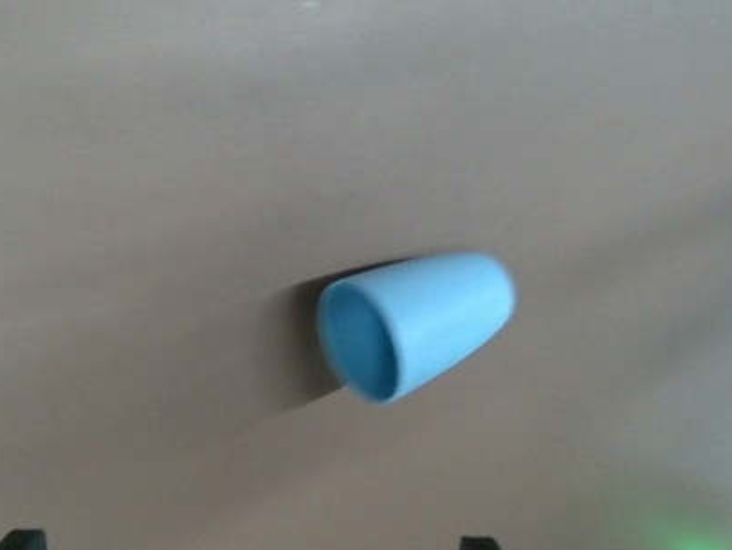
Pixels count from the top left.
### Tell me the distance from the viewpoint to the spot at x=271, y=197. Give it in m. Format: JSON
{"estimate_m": 0.406}

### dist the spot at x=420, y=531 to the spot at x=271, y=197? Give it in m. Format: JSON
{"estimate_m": 0.282}

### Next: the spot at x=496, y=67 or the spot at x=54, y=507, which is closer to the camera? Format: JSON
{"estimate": "spot at x=54, y=507"}

